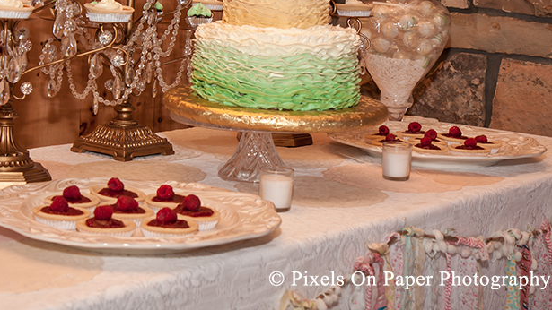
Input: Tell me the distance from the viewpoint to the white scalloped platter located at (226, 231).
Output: roughly 4.9 feet
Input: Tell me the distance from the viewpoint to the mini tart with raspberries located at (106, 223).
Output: roughly 4.9 feet
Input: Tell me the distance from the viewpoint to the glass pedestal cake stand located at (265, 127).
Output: roughly 5.5 feet
